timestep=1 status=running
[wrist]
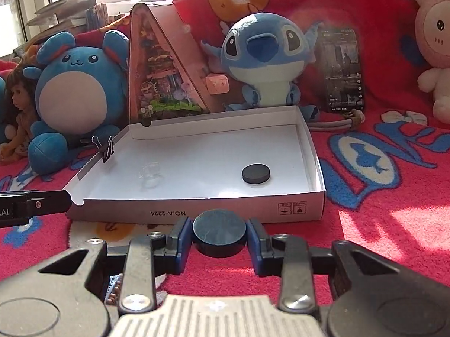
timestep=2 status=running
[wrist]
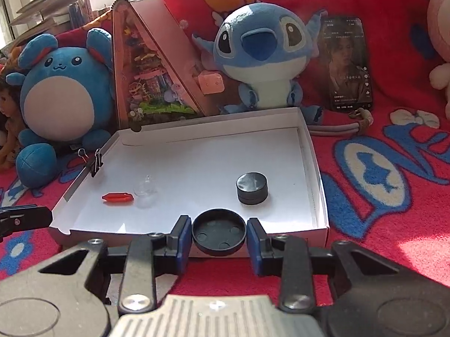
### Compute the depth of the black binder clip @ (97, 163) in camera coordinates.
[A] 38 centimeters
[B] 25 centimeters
A

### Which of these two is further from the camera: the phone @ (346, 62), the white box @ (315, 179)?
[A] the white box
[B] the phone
B

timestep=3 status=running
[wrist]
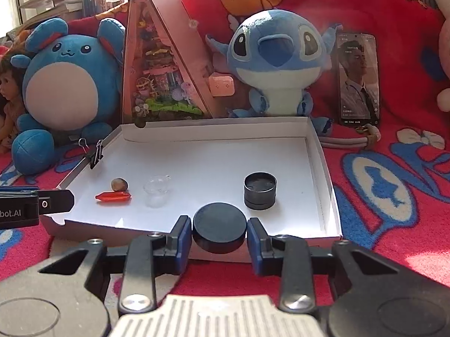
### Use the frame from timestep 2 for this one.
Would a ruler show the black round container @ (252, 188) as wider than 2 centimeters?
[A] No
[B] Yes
B

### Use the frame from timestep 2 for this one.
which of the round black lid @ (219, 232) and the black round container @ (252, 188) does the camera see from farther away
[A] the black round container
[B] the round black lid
A

